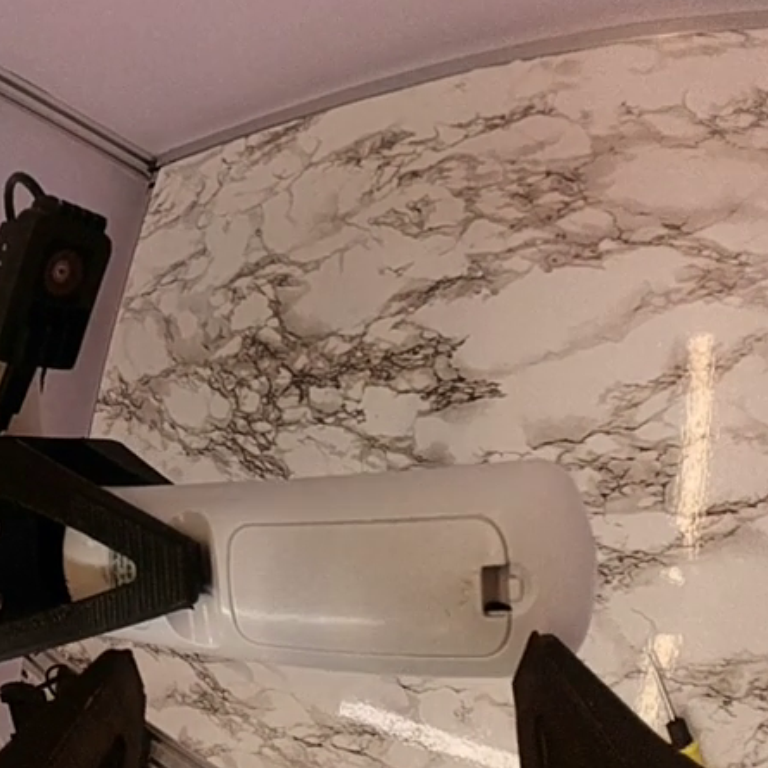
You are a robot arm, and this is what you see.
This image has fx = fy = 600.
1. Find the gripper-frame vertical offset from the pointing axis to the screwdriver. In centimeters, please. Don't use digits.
down twenty-three centimetres
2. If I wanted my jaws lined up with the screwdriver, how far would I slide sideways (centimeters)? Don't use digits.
right twenty-two centimetres
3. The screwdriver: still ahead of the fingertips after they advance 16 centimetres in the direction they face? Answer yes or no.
no
